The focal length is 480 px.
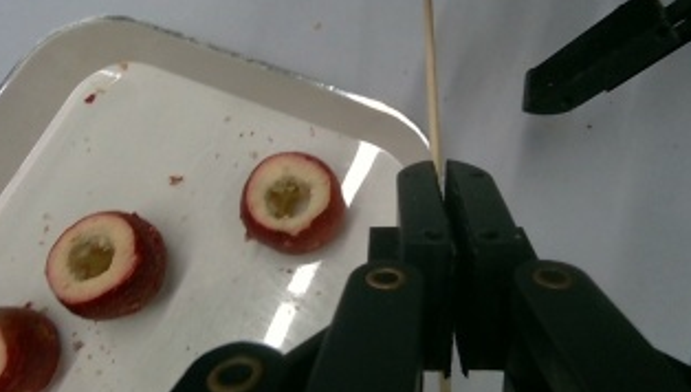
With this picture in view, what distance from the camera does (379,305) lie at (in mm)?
64

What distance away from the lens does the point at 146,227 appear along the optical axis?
0.149 m

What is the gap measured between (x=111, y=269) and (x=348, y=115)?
8.4 centimetres

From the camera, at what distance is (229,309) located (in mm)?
154

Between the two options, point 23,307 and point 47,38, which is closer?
point 23,307

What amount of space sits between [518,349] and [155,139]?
14.6 centimetres

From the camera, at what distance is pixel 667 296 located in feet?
0.469

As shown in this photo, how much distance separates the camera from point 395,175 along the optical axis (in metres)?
0.161

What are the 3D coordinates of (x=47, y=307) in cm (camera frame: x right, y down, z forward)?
(-9.3, 3.5, 16.0)

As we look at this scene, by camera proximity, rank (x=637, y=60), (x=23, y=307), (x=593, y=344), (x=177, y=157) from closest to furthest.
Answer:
1. (x=593, y=344)
2. (x=637, y=60)
3. (x=23, y=307)
4. (x=177, y=157)

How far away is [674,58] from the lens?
0.166 metres

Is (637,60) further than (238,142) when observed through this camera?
No

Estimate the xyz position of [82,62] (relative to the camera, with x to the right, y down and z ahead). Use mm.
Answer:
(-95, -49, 180)

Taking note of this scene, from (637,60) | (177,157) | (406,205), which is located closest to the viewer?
(406,205)

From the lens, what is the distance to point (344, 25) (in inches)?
7.26

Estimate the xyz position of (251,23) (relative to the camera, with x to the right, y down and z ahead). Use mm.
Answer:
(-36, -68, 189)

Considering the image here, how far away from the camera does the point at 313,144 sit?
6.59 inches

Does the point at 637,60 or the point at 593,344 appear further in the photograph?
the point at 637,60

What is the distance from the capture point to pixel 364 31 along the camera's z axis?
18.3 cm

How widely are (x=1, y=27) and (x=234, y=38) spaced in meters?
0.094

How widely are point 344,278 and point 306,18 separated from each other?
0.103m

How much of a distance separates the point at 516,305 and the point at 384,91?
121mm

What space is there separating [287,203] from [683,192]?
13.2cm
